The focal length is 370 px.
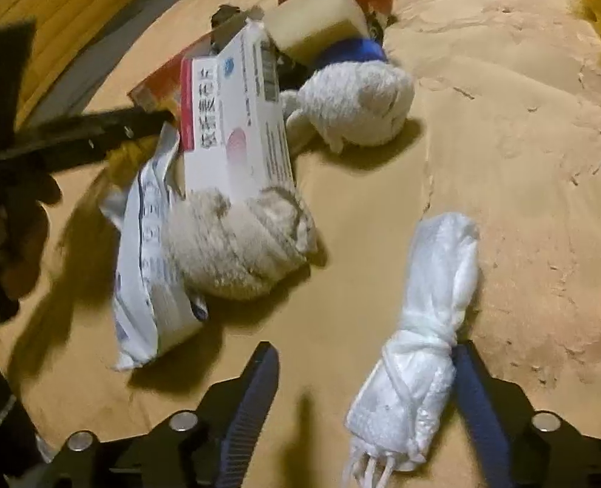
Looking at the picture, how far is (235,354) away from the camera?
0.17 meters

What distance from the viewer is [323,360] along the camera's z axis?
0.14 m

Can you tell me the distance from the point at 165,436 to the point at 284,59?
196 mm

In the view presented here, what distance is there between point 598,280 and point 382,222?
93 mm

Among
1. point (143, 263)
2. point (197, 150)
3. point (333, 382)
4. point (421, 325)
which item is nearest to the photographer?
point (421, 325)

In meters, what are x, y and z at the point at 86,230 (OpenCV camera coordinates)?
(-0.207, -0.013, 0.314)

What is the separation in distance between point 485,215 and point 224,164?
128mm

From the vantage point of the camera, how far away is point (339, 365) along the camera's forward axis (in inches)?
5.52

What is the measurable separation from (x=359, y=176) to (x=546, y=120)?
9.7 cm

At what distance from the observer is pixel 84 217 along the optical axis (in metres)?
0.33

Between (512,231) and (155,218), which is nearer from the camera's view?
(512,231)

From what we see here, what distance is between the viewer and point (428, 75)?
19.1 centimetres

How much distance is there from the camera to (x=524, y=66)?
160 mm

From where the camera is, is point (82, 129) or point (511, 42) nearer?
point (511, 42)

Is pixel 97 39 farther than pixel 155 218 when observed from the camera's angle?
Yes

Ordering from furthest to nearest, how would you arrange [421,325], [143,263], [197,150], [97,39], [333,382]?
[97,39]
[197,150]
[143,263]
[333,382]
[421,325]

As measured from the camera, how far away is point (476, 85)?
0.17m

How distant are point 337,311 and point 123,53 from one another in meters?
0.87

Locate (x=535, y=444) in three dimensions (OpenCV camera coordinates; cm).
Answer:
(4.9, 4.4, 6.0)

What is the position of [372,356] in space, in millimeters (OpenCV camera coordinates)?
(26, 43, 135)

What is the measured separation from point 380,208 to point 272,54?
0.362ft

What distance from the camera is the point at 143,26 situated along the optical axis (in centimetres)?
81.0

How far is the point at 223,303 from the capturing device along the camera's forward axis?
18.4 centimetres
